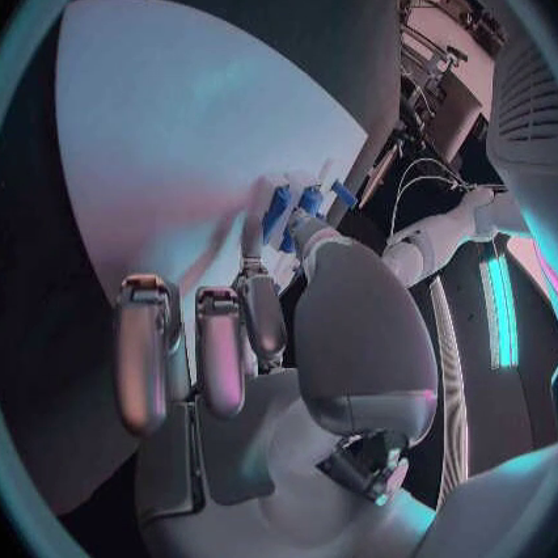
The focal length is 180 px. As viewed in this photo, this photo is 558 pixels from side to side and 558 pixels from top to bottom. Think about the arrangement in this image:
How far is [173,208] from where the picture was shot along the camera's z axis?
0.077 metres

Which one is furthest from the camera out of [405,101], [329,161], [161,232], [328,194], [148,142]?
[405,101]

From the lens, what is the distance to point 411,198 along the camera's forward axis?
2189 mm

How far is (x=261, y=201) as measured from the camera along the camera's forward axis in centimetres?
13.1

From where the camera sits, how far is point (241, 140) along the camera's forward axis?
0.085 m

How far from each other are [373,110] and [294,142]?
0.217 m

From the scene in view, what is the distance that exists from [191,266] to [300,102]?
0.119m

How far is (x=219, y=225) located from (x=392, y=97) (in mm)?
412

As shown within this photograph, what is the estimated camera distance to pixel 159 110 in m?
0.044

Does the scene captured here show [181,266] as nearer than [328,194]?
Yes

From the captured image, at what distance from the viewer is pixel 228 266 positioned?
15.9 centimetres

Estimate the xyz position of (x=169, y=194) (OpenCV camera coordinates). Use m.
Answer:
(-0.052, -0.031, 0.071)

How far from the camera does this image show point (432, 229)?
0.318m

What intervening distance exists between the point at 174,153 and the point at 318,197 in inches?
5.05

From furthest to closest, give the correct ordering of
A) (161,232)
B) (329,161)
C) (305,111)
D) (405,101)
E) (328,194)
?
1. (405,101)
2. (328,194)
3. (329,161)
4. (305,111)
5. (161,232)

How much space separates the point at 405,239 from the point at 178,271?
445mm

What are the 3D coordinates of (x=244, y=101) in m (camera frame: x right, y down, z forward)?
(-0.018, -0.070, 0.069)

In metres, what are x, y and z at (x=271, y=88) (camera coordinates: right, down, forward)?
(-0.005, -0.084, 0.074)

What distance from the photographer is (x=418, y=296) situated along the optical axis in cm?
229.8

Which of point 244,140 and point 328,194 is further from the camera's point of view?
point 328,194

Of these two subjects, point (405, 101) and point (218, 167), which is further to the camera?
point (405, 101)

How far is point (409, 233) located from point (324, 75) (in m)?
0.382

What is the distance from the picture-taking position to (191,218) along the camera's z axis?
0.091 meters
